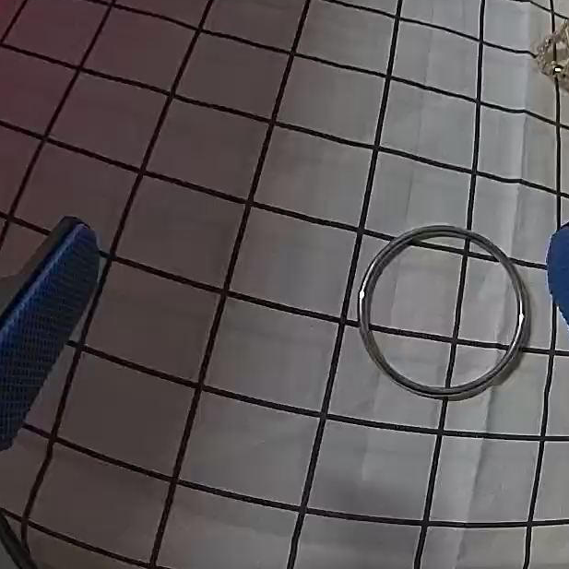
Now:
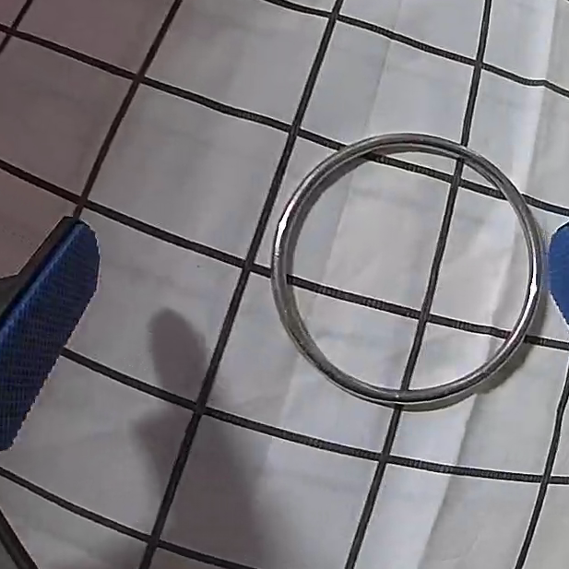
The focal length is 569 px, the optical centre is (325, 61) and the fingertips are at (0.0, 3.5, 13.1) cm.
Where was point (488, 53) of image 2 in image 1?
[479, 163]
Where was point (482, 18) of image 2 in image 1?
[474, 138]
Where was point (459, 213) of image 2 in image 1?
[469, 274]
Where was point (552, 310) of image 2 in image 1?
[534, 330]
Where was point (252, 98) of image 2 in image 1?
[329, 211]
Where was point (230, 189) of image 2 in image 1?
[322, 273]
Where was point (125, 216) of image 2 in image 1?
[260, 299]
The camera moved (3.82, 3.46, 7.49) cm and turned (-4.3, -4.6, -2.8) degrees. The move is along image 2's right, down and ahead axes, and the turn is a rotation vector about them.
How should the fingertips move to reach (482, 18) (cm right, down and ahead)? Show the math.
In image 1: (474, 138)
Lens distortion: small
Corrected for the turn = (474, 138) rotated by (4.3, 4.6, 2.8) degrees = (520, 105)
Disparity in y = 105 - 18 = 87 px
Pixels from centre = 105 - 61 = 44 px
Depth = (focal length * move down - pixels from centre * move ahead) / disparity = (569 * 3.46 - 44 * 7.49) / 87 = (1968.74 - 329.56) / 87 = 1639.18 / 87 = 18.8 cm
Right of the camera: about 5.4 cm
Down from the camera: about -1.5 cm
Offset = (right, down, depth) - fingertips = (5.4, -1.5, 18.8) - (0.0, 3.5, 13.1) = (5.4, -5.0, 5.7) cm
If I closed now, would that point be between the fingertips? no
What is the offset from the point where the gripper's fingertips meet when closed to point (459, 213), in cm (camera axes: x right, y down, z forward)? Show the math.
In image 1: (469, 274)
Lens distortion: too large to triangulate
Depth: about 14.8 cm
Right of the camera: about 3.6 cm
Down from the camera: about 4.1 cm
Offset = (right, down, depth) - fingertips = (3.6, 4.1, 14.8) - (0.0, 3.5, 13.1) = (3.6, 0.6, 1.7) cm
If I closed now, would that point be between the fingertips? maybe
